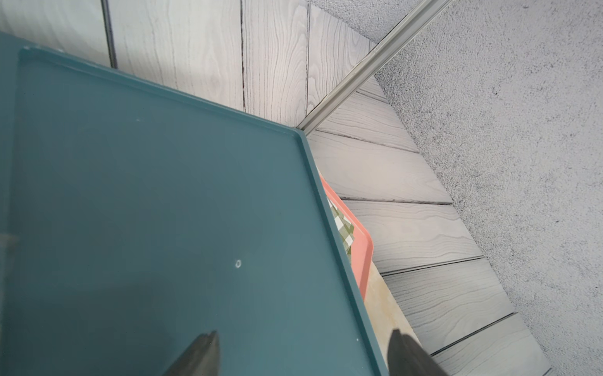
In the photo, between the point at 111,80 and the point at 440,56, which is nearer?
the point at 111,80

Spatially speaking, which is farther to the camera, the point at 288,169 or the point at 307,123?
the point at 307,123

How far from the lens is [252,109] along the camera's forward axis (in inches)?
18.28

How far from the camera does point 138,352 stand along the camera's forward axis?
0.276 feet

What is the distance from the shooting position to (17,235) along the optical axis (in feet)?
0.270

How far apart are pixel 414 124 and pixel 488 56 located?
6.37 inches

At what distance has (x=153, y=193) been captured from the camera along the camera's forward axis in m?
0.120

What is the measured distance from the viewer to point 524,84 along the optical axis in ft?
1.526

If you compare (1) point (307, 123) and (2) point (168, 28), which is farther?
(1) point (307, 123)

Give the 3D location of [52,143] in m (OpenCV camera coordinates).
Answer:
(-0.099, -0.017, 0.101)

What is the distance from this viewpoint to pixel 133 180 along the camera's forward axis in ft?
0.382

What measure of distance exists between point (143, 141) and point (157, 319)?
0.080 meters

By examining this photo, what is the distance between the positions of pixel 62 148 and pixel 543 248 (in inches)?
27.58

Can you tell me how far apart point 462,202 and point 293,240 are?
0.526 meters

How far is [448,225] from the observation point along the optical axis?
586mm

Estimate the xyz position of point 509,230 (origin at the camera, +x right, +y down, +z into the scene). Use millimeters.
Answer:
(416, 80, 529)

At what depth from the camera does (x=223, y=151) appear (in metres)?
0.162

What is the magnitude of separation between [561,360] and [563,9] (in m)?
0.621

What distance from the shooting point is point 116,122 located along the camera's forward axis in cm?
12.3

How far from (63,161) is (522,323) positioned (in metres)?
0.779

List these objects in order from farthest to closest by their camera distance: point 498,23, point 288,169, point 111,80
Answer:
point 498,23 → point 288,169 → point 111,80

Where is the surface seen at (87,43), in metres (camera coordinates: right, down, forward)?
(-0.178, -0.112, 0.215)

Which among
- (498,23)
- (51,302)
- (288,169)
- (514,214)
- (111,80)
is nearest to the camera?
(51,302)
